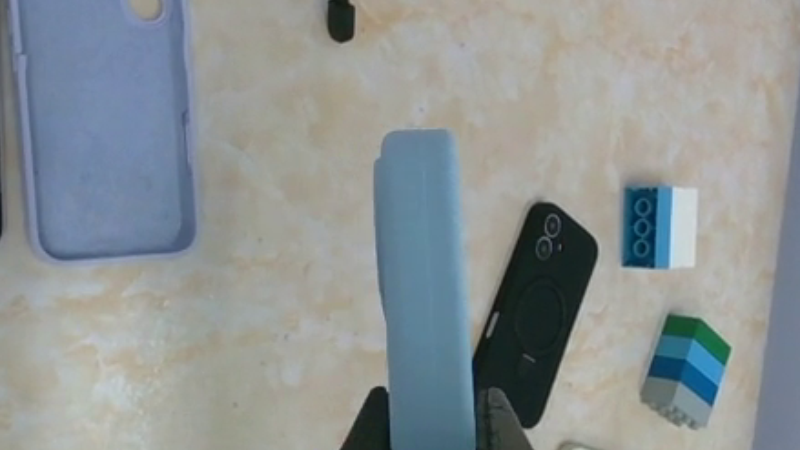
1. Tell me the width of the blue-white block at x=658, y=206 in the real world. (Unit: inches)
My estimate is 2.3 in.
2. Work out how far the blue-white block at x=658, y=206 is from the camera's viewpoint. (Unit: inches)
Approximately 23.9 in.
